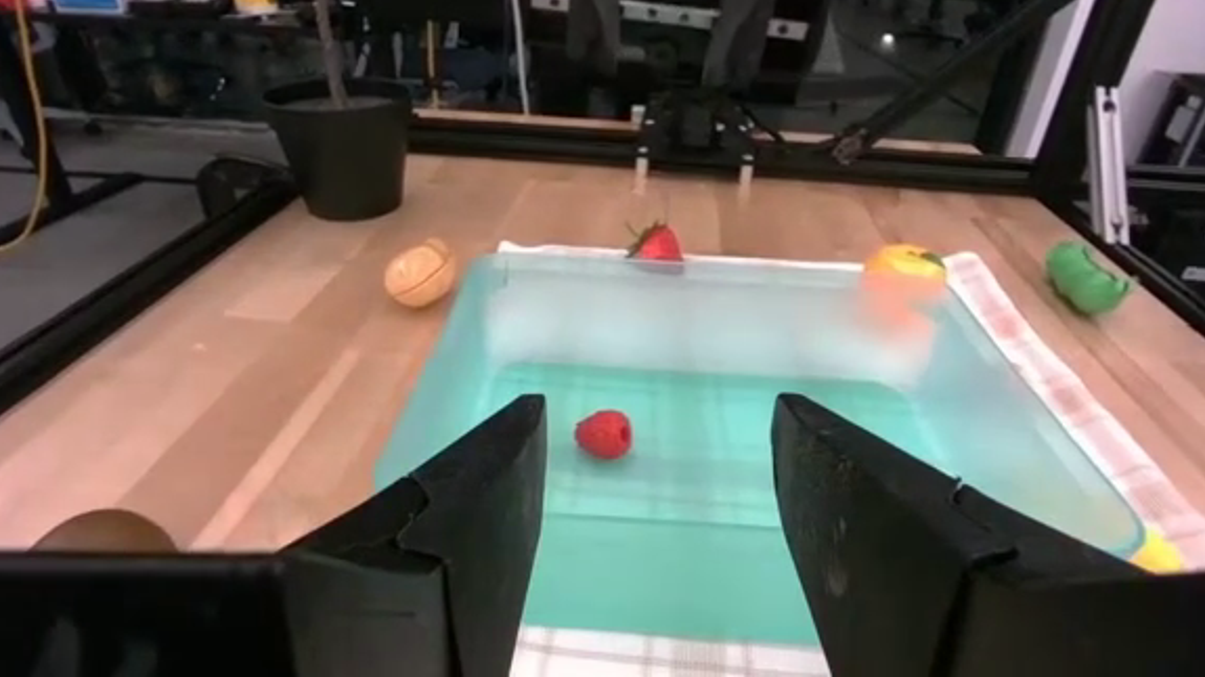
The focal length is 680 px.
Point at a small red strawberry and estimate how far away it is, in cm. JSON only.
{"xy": [604, 428], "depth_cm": 32.3}
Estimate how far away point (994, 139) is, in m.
3.324
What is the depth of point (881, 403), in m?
0.379
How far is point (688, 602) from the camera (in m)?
0.236
